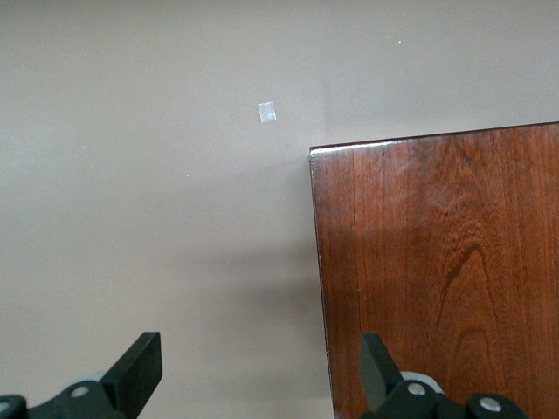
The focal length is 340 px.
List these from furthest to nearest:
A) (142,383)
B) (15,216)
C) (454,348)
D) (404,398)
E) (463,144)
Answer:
(15,216), (454,348), (463,144), (142,383), (404,398)

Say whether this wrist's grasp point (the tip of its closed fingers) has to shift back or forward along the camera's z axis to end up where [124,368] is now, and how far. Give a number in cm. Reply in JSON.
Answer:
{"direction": "back", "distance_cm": 4.4}

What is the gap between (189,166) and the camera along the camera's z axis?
557 mm

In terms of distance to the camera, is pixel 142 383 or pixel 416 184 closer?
pixel 142 383

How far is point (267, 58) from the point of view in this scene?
52.9 centimetres

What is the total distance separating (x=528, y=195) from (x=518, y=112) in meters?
0.26

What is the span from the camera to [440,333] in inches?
13.91

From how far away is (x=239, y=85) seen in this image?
536 millimetres

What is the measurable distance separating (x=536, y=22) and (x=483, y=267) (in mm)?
411

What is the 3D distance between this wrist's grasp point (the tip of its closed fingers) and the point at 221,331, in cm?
45.9

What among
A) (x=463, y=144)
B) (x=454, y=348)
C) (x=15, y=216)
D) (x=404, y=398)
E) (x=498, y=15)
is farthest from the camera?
(x=15, y=216)

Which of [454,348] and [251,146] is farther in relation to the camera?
[251,146]

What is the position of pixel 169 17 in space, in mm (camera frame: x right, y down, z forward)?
(-177, -308, 529)

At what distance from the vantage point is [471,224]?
1.109 feet

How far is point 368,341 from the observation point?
0.14m

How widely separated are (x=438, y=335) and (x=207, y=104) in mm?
458

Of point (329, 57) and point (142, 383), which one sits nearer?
point (142, 383)

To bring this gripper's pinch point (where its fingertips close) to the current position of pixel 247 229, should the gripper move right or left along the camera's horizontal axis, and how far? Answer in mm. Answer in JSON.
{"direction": "left", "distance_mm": 47}

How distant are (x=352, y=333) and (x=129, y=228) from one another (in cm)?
41.3

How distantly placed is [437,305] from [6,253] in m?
0.70

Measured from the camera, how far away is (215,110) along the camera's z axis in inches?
21.39

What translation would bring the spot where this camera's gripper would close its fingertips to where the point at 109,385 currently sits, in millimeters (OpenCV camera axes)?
(-49, -3, -49)

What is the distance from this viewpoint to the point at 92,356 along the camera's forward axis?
611 mm

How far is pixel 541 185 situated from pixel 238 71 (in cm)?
43.1

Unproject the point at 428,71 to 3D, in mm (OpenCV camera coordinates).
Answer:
(225, -219, 517)

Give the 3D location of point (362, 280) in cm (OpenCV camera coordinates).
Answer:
(8.4, 7.0, 35.2)

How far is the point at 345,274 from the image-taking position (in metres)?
0.35
